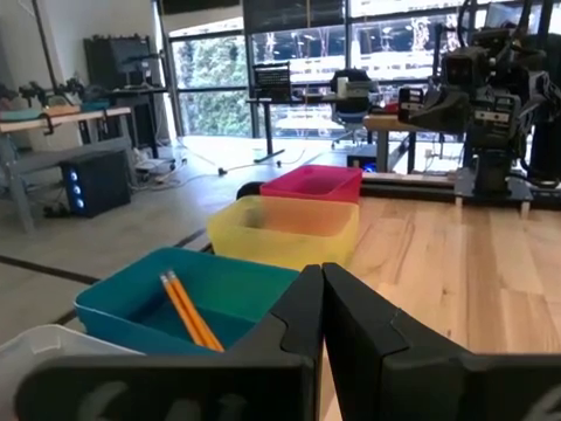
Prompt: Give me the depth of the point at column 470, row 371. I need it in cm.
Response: 3.5 centimeters

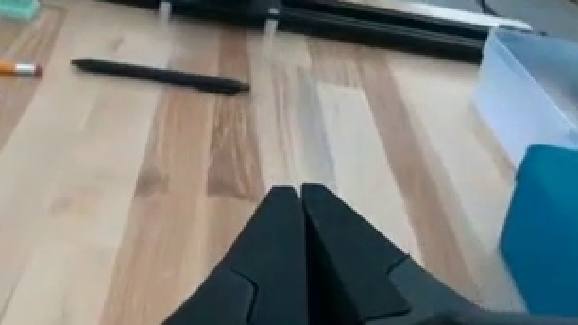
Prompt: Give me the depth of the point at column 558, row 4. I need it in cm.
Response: 412.4 centimeters

